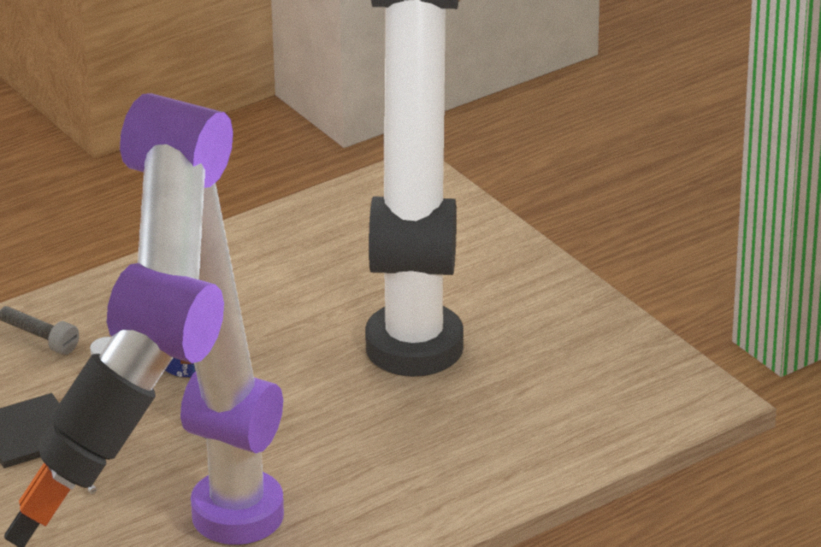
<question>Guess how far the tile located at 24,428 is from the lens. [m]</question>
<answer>3.51</answer>
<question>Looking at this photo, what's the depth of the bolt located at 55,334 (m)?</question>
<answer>3.63</answer>
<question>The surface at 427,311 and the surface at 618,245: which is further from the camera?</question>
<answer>surface at 618,245</answer>
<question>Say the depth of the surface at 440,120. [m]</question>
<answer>3.50</answer>
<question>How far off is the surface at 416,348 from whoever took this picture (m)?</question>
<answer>3.59</answer>
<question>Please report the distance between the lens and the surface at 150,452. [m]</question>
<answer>3.48</answer>
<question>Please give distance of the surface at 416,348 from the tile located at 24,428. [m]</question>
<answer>0.47</answer>
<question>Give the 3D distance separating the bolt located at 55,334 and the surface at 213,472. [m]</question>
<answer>0.39</answer>
